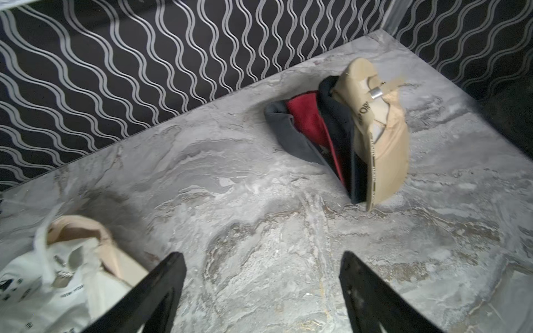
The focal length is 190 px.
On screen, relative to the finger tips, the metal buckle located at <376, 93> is higher.
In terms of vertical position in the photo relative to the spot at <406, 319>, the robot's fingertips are further up.
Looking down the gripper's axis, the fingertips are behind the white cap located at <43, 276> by 11.7 cm.
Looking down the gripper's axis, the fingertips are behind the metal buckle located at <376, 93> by 31.8 cm.
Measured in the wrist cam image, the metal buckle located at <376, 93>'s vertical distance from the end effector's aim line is 2.8 cm up.
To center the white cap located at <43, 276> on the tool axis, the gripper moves 33.8 cm left and 19.7 cm down.
